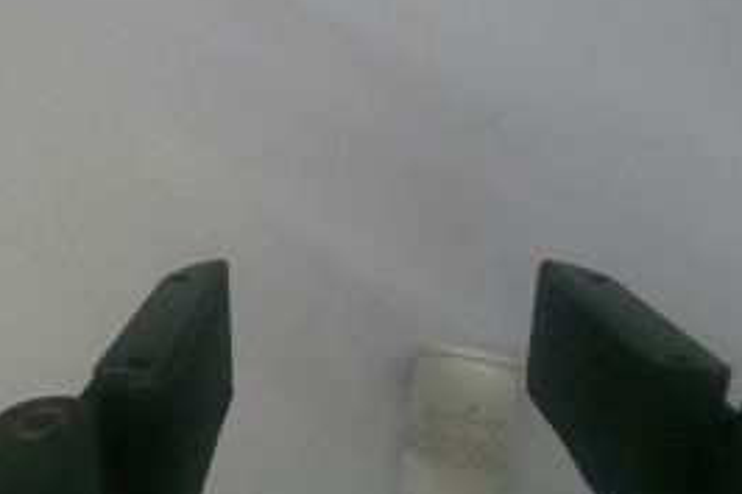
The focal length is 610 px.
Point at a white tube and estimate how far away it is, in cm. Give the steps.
Location: (453, 481)
Opposite edges: (401, 471), (500, 485)
Size in the image = √((500 - 401)² + (485 - 471)²) = 100 px
True size ≈ 2.2 cm
Depth = focal length · true size / size in the image = 610 · 2.2 / 100 = 13.4 cm
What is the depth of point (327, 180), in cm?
16.4
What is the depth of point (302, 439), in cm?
15.0
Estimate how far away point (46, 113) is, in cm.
17.3
